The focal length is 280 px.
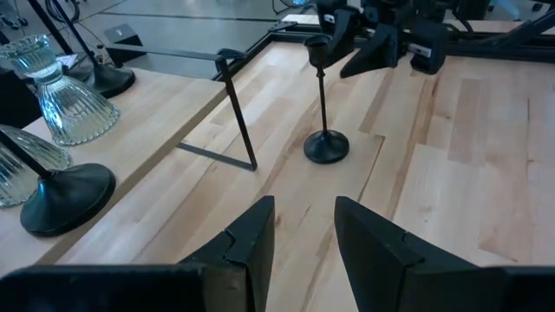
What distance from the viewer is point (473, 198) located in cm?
33.7

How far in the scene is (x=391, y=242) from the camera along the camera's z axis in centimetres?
6.9

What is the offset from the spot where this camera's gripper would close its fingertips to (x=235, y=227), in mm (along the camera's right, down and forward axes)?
(-22, 0, -32)

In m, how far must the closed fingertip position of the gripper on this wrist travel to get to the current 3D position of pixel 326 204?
0.261

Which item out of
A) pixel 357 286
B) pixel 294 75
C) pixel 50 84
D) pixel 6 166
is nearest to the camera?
pixel 357 286

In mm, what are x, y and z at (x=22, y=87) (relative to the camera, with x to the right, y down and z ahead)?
(-1849, -507, 1994)

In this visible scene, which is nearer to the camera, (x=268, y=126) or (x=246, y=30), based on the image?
(x=268, y=126)

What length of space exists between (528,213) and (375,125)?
222mm

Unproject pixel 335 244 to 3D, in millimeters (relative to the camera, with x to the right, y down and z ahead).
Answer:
(63, 99, 323)

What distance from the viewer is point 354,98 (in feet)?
1.687

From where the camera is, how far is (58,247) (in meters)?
0.202

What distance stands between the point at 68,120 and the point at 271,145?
0.269 metres

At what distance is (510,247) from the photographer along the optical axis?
0.955 feet

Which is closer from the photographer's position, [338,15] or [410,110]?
[338,15]

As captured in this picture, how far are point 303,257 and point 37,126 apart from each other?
340 mm

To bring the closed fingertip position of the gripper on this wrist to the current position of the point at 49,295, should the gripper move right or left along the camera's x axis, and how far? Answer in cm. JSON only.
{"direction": "left", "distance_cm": 4.0}

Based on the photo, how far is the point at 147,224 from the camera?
15.07 inches

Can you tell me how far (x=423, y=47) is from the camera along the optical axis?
322mm

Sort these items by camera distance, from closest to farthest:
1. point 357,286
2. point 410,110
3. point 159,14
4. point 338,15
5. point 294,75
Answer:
point 357,286, point 338,15, point 410,110, point 294,75, point 159,14

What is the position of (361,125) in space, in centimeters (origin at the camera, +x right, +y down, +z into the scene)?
(13.3, -5.5, 46.1)

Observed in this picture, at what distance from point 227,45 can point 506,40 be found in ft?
8.848

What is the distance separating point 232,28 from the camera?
314.3 cm

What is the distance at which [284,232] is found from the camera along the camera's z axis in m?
0.344

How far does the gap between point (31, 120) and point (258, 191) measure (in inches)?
99.58

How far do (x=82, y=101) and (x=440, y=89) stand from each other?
0.531 m

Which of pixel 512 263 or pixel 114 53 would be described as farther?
pixel 114 53

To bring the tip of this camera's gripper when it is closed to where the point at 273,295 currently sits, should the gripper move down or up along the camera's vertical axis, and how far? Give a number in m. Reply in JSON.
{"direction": "down", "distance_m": 0.125}
